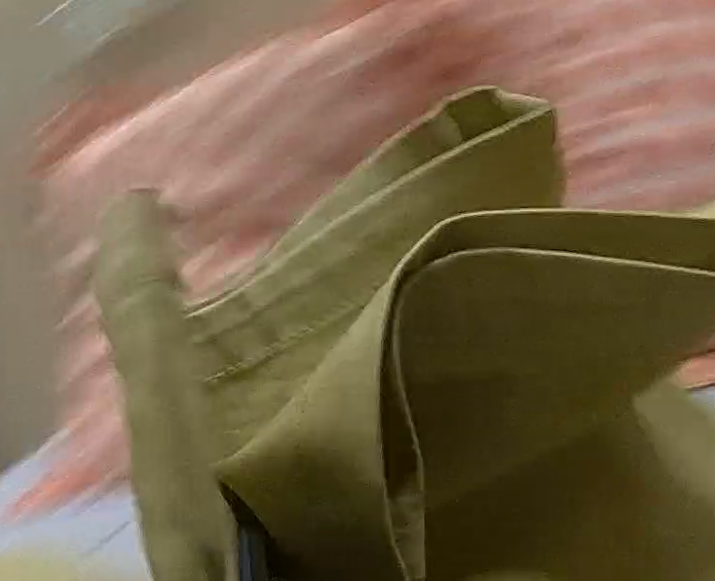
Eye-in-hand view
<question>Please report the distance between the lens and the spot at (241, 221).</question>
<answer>52.0 centimeters</answer>
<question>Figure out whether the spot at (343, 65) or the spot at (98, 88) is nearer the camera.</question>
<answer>The spot at (343, 65)</answer>
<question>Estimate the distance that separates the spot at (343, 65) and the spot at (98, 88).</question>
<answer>30.6 centimeters</answer>
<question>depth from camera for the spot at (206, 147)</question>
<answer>52.8 centimeters</answer>
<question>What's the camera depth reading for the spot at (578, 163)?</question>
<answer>40.4 centimeters</answer>
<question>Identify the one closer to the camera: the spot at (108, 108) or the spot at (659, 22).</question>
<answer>The spot at (659, 22)</answer>
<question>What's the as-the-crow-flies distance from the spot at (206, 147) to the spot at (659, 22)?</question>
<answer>39.8 centimeters</answer>
